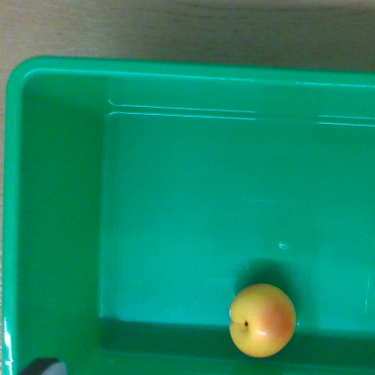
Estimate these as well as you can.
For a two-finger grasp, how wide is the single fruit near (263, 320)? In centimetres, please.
approximately 5.7 centimetres
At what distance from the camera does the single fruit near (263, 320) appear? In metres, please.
approximately 0.460 metres
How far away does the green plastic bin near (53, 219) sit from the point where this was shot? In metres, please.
approximately 0.429 metres
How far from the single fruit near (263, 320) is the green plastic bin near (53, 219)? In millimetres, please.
approximately 191 millimetres
